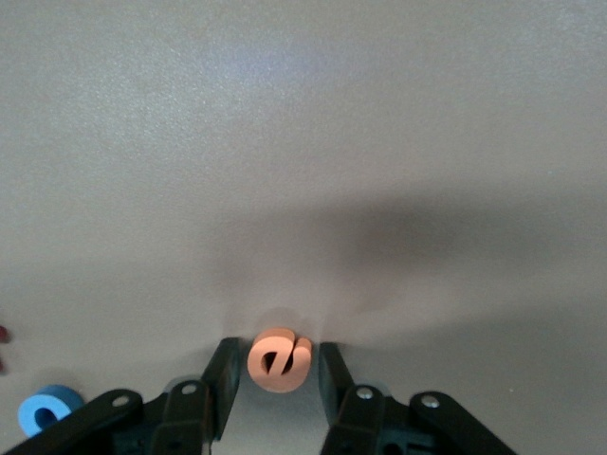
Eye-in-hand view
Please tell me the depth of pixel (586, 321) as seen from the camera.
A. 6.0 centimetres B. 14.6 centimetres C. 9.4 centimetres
B
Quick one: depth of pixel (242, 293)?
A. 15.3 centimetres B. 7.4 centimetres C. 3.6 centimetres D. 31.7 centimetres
A
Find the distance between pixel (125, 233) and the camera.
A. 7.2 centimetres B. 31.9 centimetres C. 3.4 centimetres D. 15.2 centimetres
D
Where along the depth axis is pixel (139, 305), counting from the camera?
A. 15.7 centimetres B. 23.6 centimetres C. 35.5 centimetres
A
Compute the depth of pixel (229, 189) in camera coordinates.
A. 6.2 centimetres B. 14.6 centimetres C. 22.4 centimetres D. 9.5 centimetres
B
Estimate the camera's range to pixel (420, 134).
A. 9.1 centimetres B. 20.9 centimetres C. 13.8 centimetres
C
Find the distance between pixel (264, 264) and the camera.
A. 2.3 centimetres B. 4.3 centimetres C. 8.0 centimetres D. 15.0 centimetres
D
